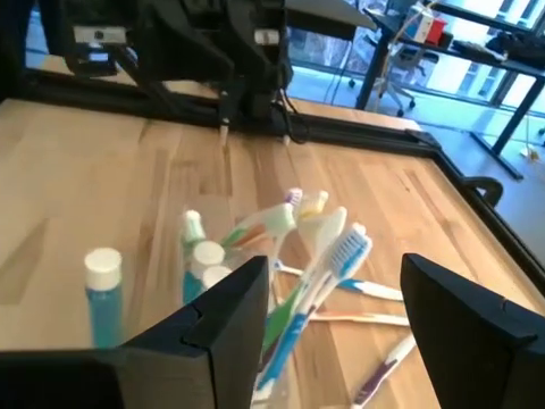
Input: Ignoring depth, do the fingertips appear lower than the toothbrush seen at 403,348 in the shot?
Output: no
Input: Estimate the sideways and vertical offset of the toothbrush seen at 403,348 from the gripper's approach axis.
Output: 84 millimeters right, 202 millimeters down
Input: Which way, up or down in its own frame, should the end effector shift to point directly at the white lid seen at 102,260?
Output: down
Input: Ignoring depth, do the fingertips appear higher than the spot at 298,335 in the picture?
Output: yes
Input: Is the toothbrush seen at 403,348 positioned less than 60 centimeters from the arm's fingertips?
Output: yes
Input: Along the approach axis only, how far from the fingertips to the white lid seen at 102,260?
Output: 120 millimeters
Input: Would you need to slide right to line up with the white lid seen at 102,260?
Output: no
